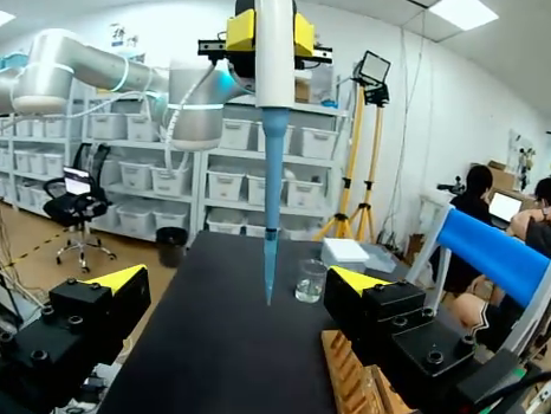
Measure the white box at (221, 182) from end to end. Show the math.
Real size ≈ 25.4 cm
Endpoints: (209, 181), (241, 185)
Size in the image = √((241 - 209)² + (185 - 181)²) = 32 px
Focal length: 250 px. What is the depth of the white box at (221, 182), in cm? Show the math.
Distance from the camera = focal length × real size / size in the image = 250 × 25.4 / 32 = 198.4 cm
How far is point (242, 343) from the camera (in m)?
0.369
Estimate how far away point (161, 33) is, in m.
2.287
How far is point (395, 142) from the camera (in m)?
2.305
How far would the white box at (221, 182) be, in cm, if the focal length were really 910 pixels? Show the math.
Distance from the camera = focal length × real size / size in the image = 910 × 25.4 / 32 = 722.3 cm
